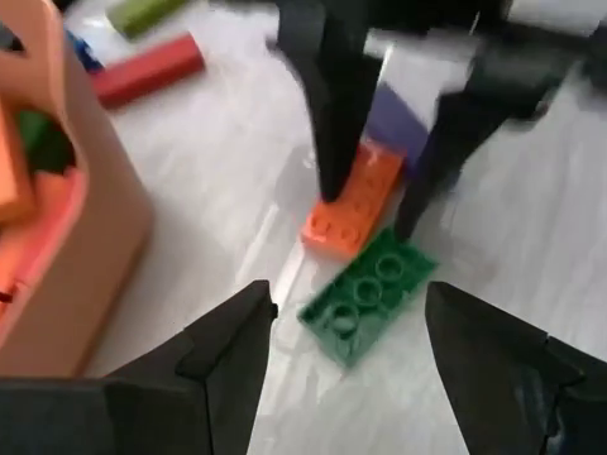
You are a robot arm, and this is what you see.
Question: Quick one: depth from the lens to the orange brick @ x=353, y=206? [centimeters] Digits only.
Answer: 21.3

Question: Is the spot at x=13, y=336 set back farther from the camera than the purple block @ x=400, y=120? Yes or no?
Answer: no

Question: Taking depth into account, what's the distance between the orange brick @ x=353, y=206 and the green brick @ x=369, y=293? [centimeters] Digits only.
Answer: 4.6

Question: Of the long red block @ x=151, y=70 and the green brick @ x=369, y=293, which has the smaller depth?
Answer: green brick

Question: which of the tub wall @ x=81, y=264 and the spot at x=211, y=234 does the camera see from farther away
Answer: spot at x=211, y=234

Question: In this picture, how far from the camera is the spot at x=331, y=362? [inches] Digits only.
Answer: 8.0

